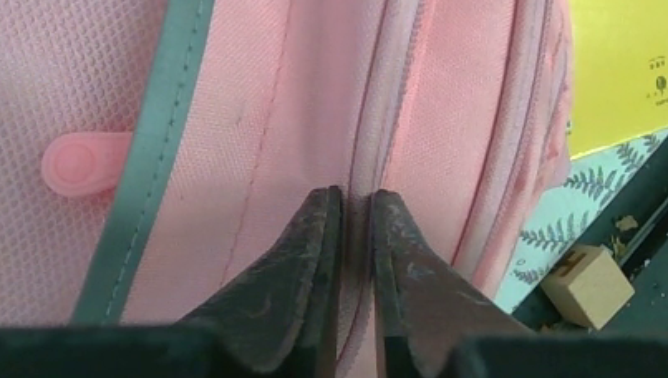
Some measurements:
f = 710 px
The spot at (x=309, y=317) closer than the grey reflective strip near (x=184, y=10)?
Yes
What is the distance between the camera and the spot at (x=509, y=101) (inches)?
6.0 inches
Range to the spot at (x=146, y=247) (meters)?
0.157 meters
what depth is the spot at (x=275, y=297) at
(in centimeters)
9.0 centimeters
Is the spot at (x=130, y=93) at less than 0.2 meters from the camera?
Yes
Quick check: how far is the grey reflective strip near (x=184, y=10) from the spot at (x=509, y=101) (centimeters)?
7.5 centimeters
